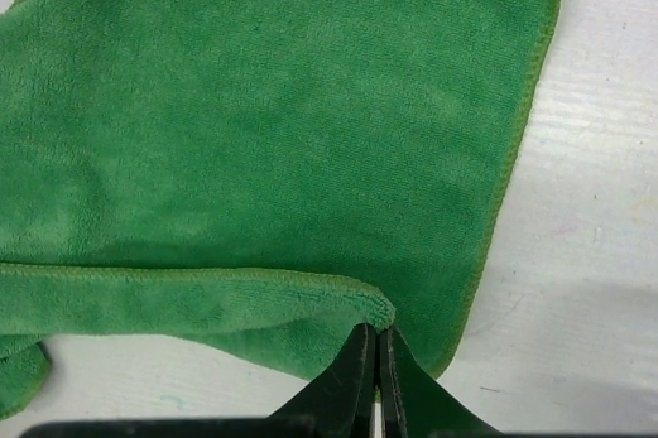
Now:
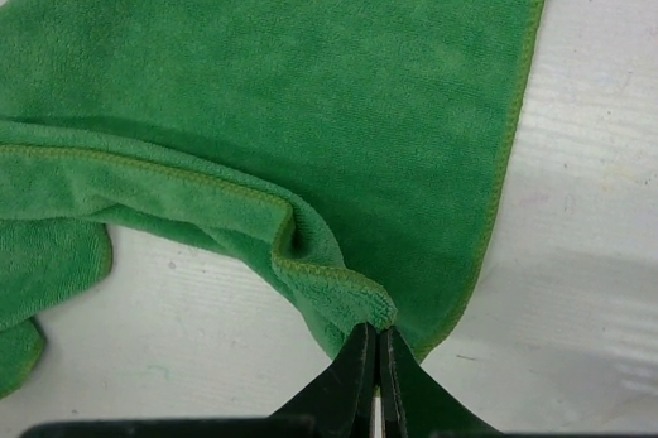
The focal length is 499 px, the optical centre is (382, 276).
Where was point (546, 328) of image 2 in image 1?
[572, 360]
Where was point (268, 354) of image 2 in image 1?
[285, 385]
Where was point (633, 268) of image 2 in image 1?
out of view
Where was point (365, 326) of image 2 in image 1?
on the gripper
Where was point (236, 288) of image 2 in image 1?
hidden
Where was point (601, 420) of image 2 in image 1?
out of view
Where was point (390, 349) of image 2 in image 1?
on the gripper
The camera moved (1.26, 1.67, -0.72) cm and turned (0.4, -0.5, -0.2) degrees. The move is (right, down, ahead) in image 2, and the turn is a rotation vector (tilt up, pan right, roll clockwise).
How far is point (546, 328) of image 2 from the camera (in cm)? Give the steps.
Match in image 1: (572, 360)
Lens distortion: small
Without the rotation = (572, 360) rotated by (-0.4, 0.5, 0.2) degrees = (577, 365)
Shift in y = 365 − 328 = 37 px
Pixels from centre = 365 − 276 = 89 px
Depth = (focal length × move down − pixels from centre × move ahead) / shift = (499 × 1.67 − 89 × (-0.72)) / 37 = (833.33 − (-64.08)) / 37 = 897.41 / 37 = 24.3 cm
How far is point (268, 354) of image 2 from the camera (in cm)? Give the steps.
Match in image 1: (285, 385)
Lens distortion: small
Without the rotation = (285, 385) rotated by (-0.4, 0.5, 0.2) degrees = (289, 388)
Shift in y = 388 − 354 = 34 px
Pixels from centre = 388 − 276 = 112 px
Depth = (focal length × move down − pixels from centre × move ahead) / shift = (499 × 1.67 − 112 × (-0.72)) / 34 = (833.33 − (-80.64)) / 34 = 913.97 / 34 = 26.9 cm
